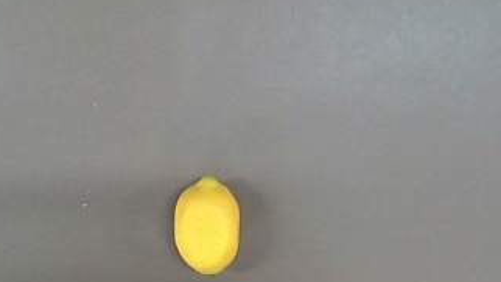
[request] How big is the lemon at [206, 218] along its longest side?
[reply] 0.088 m, roughly.
[request] Determine the physical width of the lemon at [206, 218].
[reply] roughly 0.058 m
